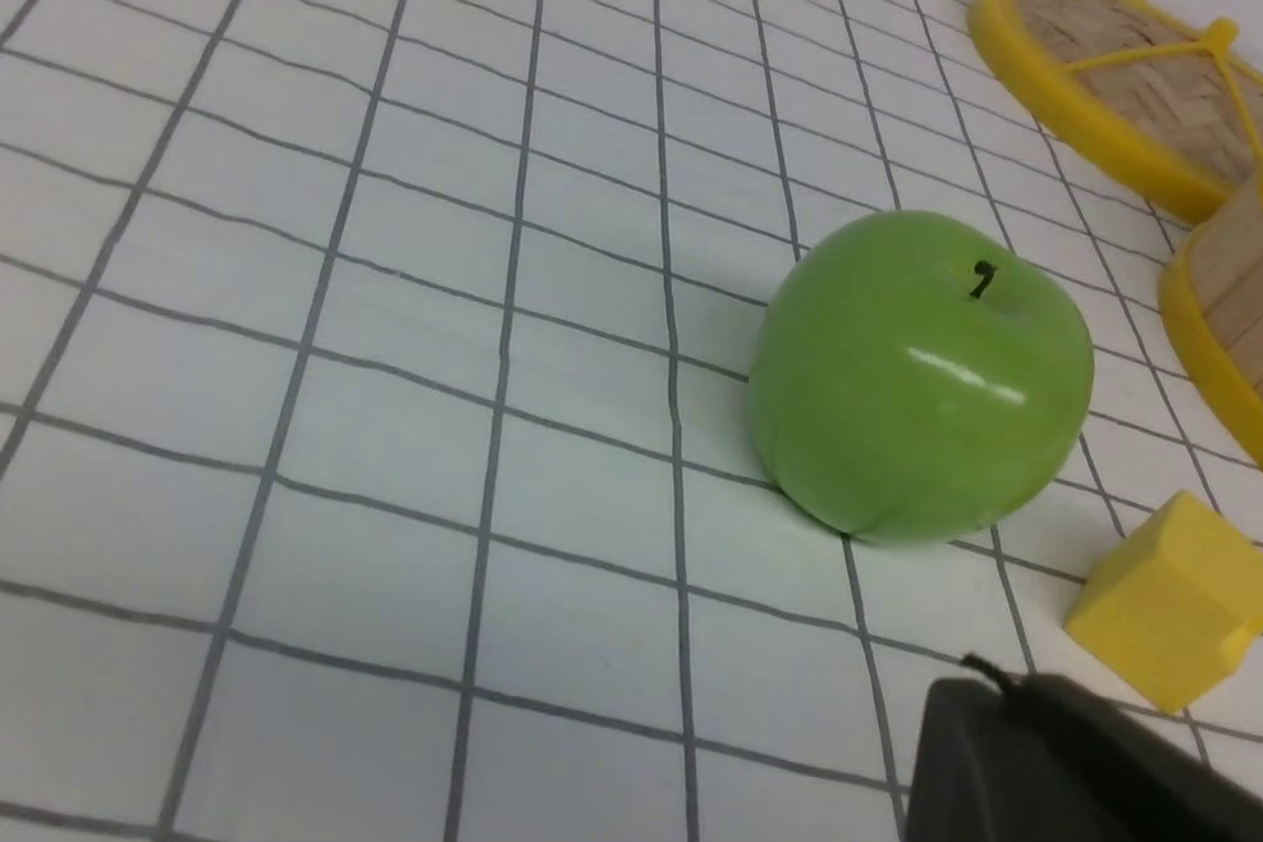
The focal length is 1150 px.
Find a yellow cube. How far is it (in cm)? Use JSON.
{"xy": [1177, 614], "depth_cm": 28.3}
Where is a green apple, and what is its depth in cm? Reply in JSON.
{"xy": [923, 379], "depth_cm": 25.2}
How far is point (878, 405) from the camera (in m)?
0.26
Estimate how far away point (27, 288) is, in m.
0.25
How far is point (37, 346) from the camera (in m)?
0.24
